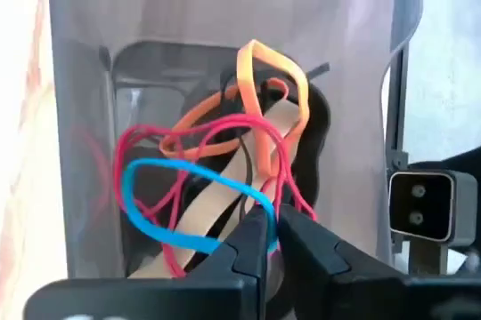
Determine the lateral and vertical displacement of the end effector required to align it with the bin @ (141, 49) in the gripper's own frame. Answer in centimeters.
left by 6.6 cm, then up by 6.0 cm
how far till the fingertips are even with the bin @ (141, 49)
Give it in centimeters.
7.0 cm
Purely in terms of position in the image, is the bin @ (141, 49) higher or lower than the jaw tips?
higher
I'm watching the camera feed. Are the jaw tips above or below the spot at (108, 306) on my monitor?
above
